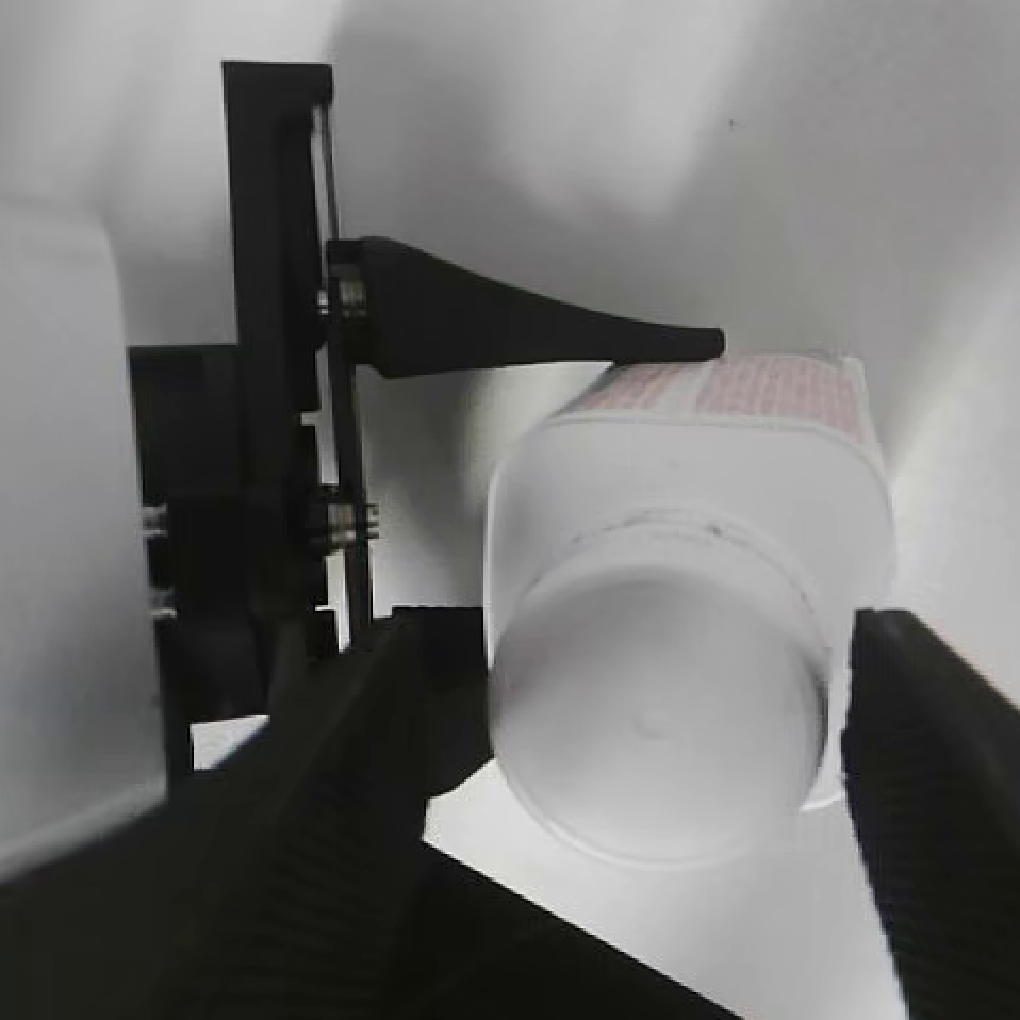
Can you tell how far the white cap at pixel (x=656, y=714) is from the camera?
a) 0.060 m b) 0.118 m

b

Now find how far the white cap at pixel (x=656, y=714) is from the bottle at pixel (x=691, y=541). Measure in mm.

20 mm

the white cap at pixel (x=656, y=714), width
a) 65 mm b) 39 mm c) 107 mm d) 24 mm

b

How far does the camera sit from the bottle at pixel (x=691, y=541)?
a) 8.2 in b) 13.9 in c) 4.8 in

c

